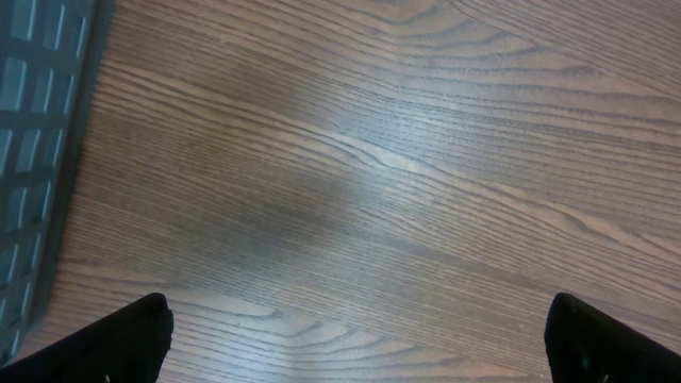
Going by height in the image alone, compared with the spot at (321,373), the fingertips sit higher.
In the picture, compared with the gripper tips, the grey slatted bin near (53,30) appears higher.
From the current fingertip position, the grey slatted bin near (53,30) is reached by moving 6.3 inches left, 2.7 inches up and 5.4 inches forward.
